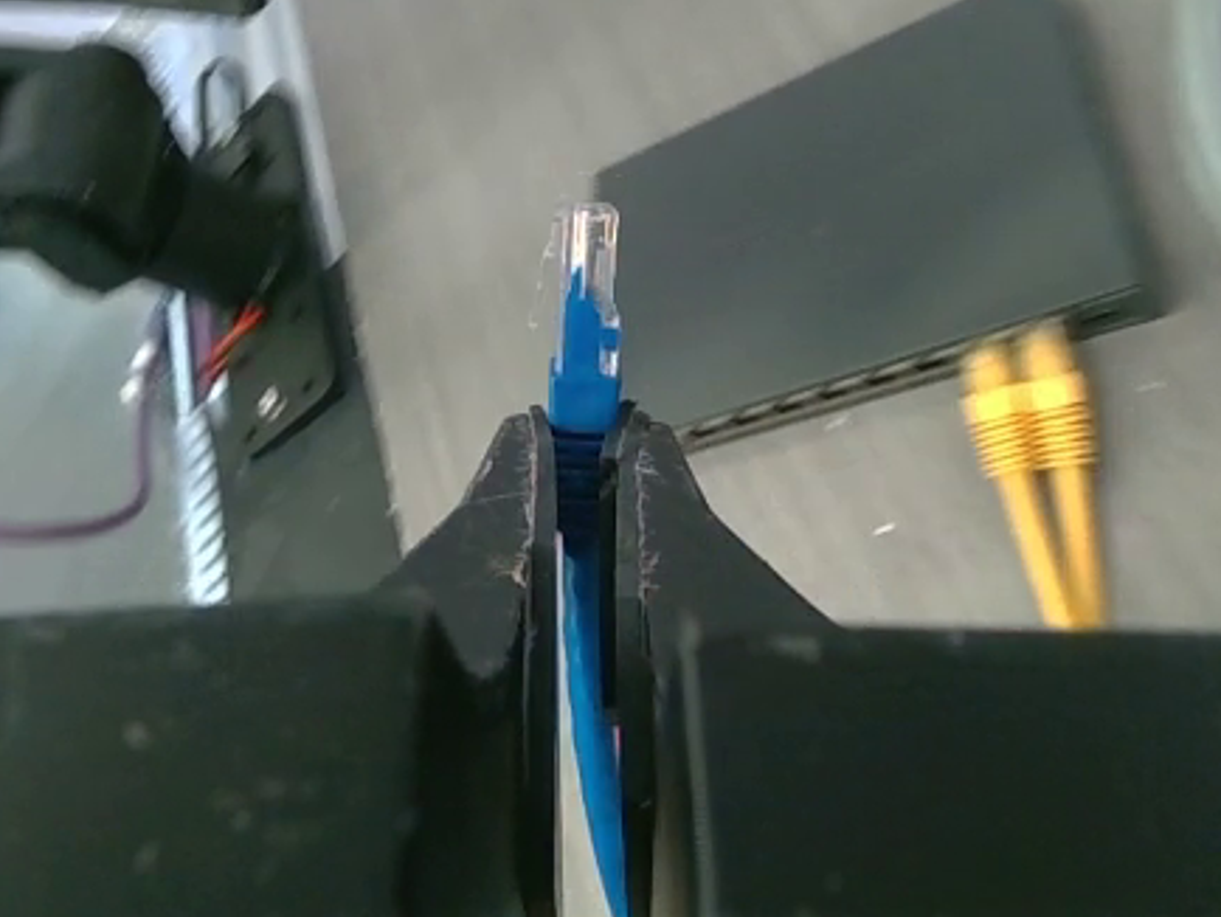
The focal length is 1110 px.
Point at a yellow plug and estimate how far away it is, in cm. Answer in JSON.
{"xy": [994, 403], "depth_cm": 27.5}
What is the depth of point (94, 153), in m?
0.420
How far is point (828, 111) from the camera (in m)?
0.324
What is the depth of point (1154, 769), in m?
0.031
